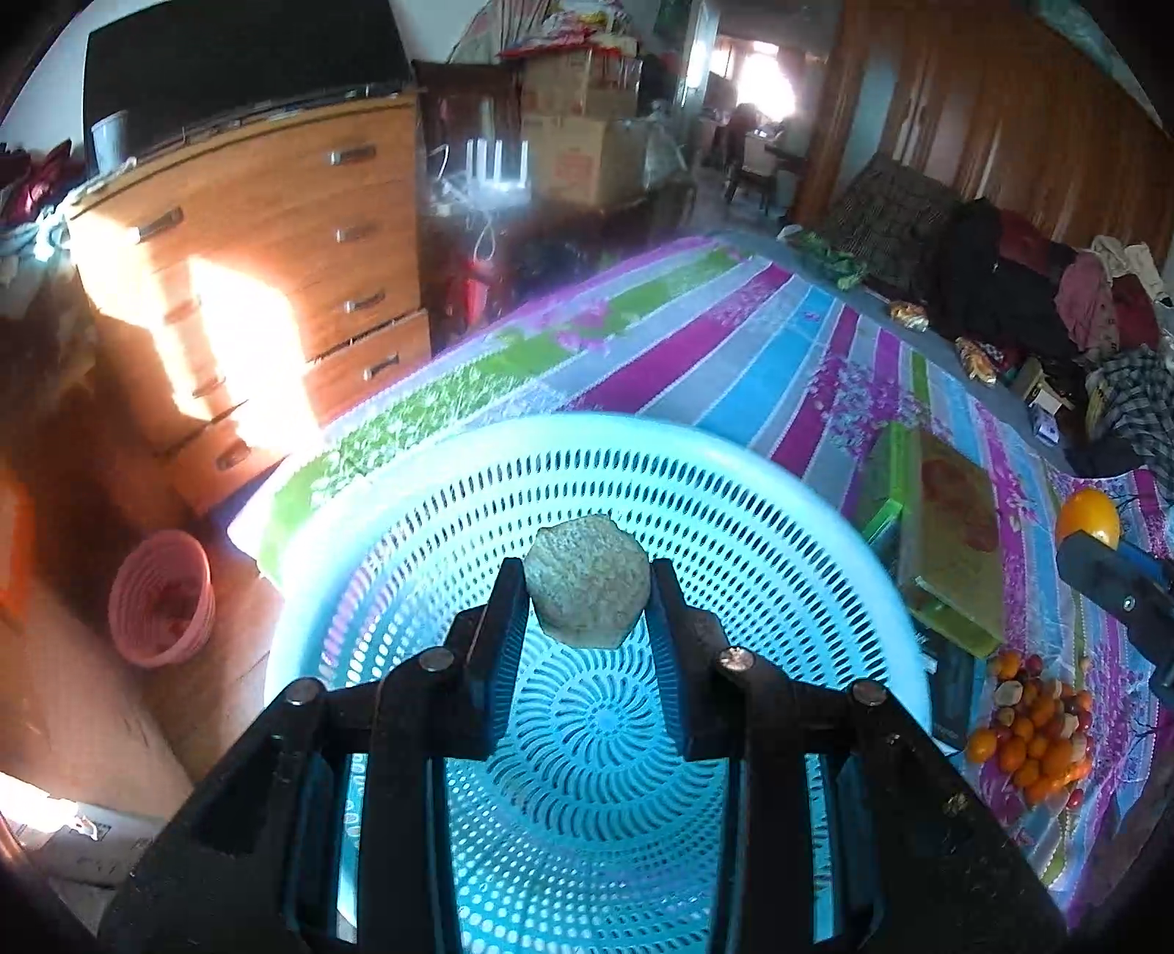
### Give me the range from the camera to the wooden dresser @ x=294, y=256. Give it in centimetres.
Close to 70.5 cm.

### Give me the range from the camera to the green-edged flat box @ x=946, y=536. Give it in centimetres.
Close to 27.1 cm.

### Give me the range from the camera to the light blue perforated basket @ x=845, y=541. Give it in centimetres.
Close to 24.7 cm.

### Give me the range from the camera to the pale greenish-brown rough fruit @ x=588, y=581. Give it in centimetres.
Close to 10.3 cm.

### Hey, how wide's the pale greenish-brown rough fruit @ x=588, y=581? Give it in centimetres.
Approximately 3.0 cm.

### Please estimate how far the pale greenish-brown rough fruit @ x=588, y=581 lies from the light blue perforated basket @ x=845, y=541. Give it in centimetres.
Somewhere around 22.2 cm.

